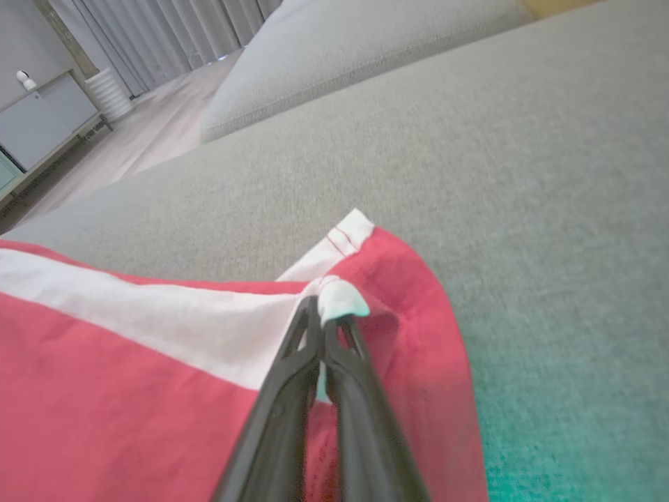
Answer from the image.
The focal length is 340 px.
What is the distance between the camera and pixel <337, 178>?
20.1 centimetres.

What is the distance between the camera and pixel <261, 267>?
16.7 centimetres.

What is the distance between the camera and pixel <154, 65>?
351.3 centimetres.

